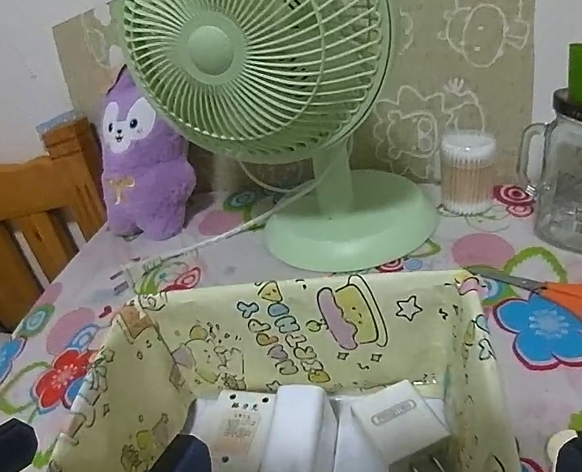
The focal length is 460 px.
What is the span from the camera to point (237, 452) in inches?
9.20

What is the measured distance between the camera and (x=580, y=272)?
337 millimetres

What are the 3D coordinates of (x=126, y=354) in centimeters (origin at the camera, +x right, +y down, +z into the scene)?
(-9.6, 6.3, 24.1)

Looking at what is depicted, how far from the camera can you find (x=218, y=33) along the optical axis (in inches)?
10.65

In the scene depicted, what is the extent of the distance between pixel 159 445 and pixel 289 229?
251mm

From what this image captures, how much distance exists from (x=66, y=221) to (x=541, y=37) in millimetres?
739

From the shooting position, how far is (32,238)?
0.728m

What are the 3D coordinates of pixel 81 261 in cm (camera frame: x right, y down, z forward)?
(-26.9, 2.2, 53.8)

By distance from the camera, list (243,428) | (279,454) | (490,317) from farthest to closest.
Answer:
(490,317)
(243,428)
(279,454)

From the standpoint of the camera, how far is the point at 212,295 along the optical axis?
24.7 centimetres

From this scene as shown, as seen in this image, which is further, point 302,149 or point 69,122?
point 69,122

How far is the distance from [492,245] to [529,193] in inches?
4.73

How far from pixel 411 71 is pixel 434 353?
1.117 feet

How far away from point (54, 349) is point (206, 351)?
0.237 meters

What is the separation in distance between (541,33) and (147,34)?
0.380 m

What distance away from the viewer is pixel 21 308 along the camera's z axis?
2.835ft

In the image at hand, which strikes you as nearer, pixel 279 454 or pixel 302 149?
pixel 279 454

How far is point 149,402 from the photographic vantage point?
0.248 metres

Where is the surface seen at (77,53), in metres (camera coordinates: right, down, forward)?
(-0.305, -0.262, 0.551)

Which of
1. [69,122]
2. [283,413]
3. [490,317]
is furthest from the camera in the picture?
[69,122]

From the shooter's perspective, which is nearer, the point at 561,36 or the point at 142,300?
the point at 142,300

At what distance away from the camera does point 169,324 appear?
0.860 ft

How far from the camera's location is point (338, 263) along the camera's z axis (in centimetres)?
40.4
